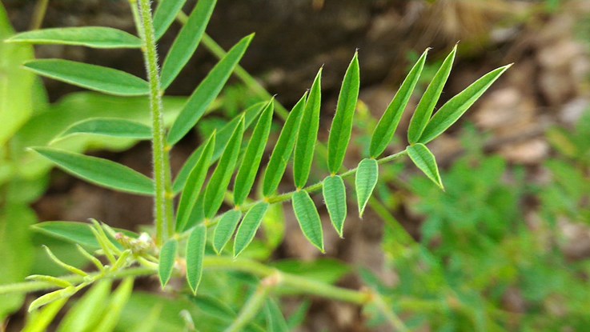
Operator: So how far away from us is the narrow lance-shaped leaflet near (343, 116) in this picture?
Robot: About 5.3 inches
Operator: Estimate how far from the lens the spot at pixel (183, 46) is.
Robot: About 6.0 inches
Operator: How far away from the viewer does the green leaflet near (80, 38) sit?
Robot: About 5.7 inches
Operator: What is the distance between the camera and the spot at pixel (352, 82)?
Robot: About 5.1 inches
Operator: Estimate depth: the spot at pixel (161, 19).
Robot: About 5.9 inches
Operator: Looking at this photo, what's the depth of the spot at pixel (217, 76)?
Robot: About 6.1 inches
